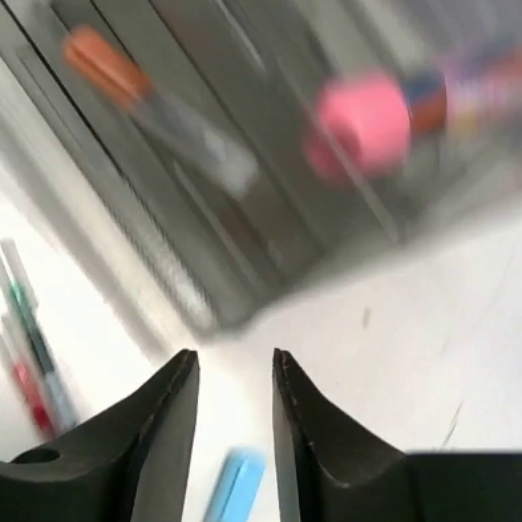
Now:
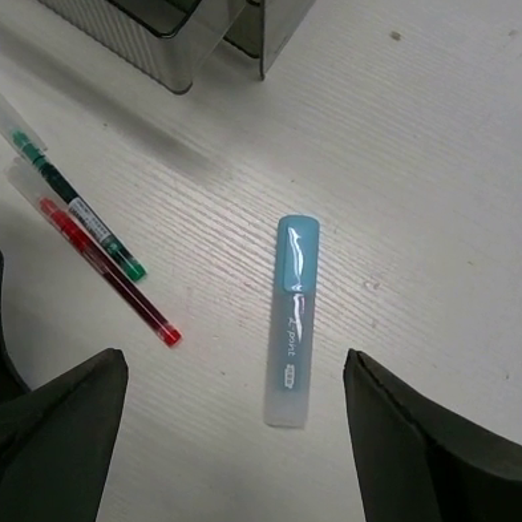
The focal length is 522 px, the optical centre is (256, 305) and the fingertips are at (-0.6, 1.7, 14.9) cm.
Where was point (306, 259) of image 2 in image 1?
[243, 503]
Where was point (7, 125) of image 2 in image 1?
[7, 273]
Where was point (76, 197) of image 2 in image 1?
[52, 371]
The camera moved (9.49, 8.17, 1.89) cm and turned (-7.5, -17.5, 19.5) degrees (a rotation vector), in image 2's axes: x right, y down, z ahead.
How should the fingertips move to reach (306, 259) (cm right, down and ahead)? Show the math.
Same point in image 1: (243, 503)
Lens distortion: small
With the camera's turn undone = (243, 503) rotated by (7.5, 17.5, -19.5) degrees = (459, 403)
Disparity in x = 459 − 306 = 153 px
Pixels from centre = 459 − 256 = 203 px
Depth = (focal length × move right − pixels from centre × move ahead) / disparity = (522 × 9.49 − 203 × 1.89) / 153 = (4953.78 − 383.67) / 153 = 4570.11 / 153 = 29.9 cm
Right of the camera = (x − centre x) × depth / focal length = (306 − 256) × 29.9 / 522 = 2.9 cm
Down from the camera = (y − centre y) × depth / focal length = (259 − 305) × 29.9 / 522 = -2.6 cm
Offset = (right, down, depth) − fingertips = (2.9, -2.6, 29.9) − (-0.6, 1.7, 14.9) = (3.5, -4.3, 15.0) cm
If I closed now, would that point be between the fingertips? no
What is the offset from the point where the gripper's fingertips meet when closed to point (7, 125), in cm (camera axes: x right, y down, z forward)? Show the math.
Same point in image 1: (7, 273)
Lens distortion: small
With the camera's turn undone = (7, 273) rotated by (7.5, 17.5, -19.5) degrees = (171, 263)
Disparity in x = 171 − 7 = 164 px
Pixels from centre = 171 − 256 = -85 px
Depth = (focal length × move right − pixels from centre × move ahead) / disparity = (522 × 9.49 − (-85) × 1.89) / 164 = (4953.78 − (-160.65)) / 164 = 5114.43 / 164 = 31.2 cm
Right of the camera ≈ -15.1 cm
Down from the camera ≈ -10.9 cm
Offset = (right, down, depth) − fingertips = (-15.1, -10.9, 31.2) − (-0.6, 1.7, 14.9) = (-14.5, -12.6, 16.3) cm
If I closed now, would that point be between the fingertips? no
